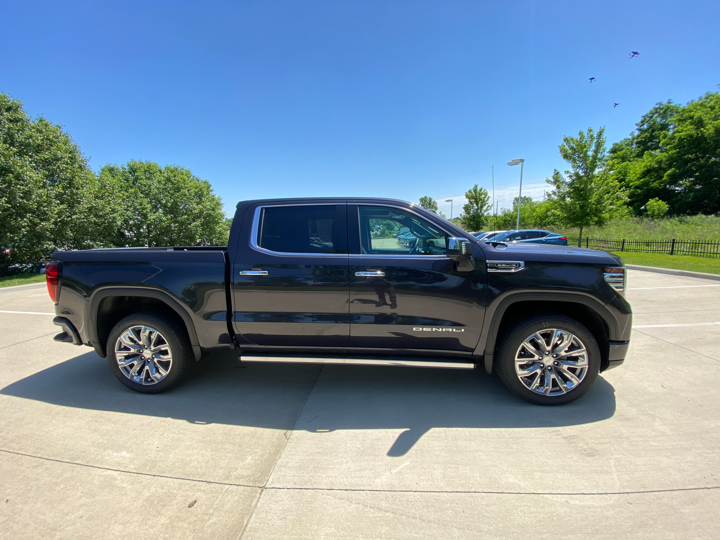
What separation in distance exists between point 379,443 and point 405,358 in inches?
31.3

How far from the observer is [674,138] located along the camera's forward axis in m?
34.2

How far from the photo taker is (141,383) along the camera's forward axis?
3447mm

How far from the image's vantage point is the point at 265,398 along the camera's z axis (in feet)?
11.1

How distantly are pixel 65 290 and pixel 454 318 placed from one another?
3861mm

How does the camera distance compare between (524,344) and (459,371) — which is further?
(459,371)

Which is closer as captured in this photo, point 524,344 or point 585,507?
point 585,507

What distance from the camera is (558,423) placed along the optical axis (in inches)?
114

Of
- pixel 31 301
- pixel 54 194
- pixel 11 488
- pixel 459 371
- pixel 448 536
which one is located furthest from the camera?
pixel 54 194

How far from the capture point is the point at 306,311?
126 inches

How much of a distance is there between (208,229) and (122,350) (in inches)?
950

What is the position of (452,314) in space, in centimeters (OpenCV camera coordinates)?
(84, 40, 310)

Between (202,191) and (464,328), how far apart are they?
1025 inches

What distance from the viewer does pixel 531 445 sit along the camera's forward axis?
2609mm

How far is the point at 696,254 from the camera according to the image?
16.5 meters

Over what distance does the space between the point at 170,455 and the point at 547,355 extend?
10.5ft

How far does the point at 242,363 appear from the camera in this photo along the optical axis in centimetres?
429

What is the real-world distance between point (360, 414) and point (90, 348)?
4309mm

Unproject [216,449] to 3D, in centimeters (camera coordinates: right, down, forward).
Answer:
(-109, 136, 260)

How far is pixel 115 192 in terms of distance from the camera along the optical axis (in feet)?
57.8

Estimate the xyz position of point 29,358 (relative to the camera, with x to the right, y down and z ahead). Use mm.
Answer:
(-4245, 1140, 4398)

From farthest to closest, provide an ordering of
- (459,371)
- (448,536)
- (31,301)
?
(31,301), (459,371), (448,536)

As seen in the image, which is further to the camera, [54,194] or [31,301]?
[54,194]
